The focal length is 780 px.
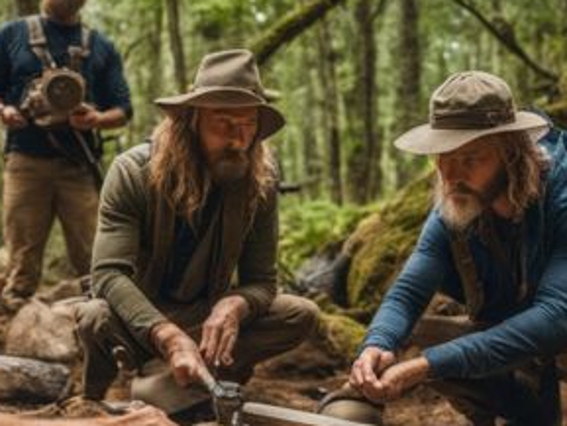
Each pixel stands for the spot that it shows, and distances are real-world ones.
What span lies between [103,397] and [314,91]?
943 inches

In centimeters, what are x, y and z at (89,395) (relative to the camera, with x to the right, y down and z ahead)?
(-112, 105, 435)

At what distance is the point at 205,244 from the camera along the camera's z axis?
4.30 m

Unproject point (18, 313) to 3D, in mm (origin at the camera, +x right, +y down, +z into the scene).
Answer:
(-2061, 776, 5871)

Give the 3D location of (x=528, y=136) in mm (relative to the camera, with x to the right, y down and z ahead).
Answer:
(1125, -348, 3738)

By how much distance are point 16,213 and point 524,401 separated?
390 cm

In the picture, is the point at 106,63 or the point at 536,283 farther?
the point at 106,63

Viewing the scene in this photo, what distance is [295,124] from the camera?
103 feet

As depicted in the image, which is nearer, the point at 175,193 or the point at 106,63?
the point at 175,193

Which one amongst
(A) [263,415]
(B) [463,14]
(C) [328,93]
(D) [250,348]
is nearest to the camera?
(A) [263,415]

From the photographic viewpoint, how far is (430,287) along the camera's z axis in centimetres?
398

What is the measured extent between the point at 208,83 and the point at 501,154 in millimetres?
1460

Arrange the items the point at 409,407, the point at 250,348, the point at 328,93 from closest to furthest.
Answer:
the point at 250,348
the point at 409,407
the point at 328,93

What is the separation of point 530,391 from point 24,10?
342 inches

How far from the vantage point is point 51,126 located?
5779 mm

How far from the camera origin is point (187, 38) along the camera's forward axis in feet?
81.5

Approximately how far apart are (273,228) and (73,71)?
2.30 meters

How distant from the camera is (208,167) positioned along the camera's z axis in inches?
163

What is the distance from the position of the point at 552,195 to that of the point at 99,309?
7.68ft

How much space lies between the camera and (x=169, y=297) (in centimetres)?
443

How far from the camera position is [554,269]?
3.68m

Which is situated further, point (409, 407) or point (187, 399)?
point (409, 407)

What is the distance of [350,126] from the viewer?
18.5m
